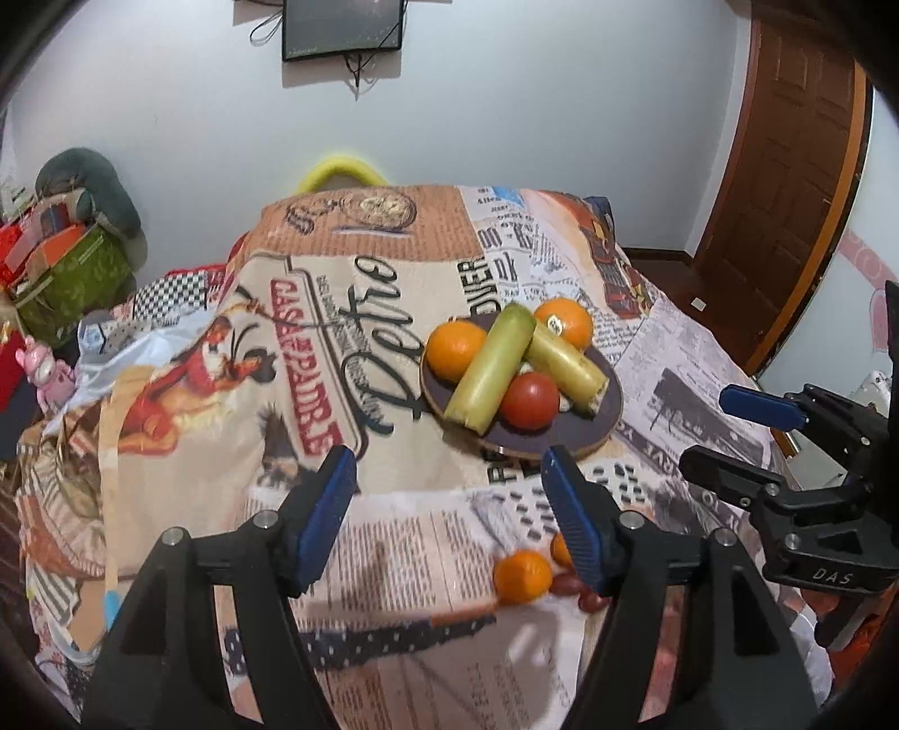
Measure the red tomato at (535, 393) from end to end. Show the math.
Physical size ≈ 4.7 cm
Endpoints: (518, 428), (545, 375)
Size in the image = √((545 − 518)² + (428 − 375)²) = 59 px
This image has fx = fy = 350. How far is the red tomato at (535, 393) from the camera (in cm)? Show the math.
Distance from the camera = focal length × physical size ÷ size in the image = 350 × 4.7 ÷ 59 = 27.9 cm
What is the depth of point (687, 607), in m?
0.053
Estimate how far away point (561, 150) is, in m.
1.240
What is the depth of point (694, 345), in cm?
39.1
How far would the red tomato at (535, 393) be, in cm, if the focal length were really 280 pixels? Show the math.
Distance from the camera = focal length × physical size ÷ size in the image = 280 × 4.7 ÷ 59 = 22.3 cm
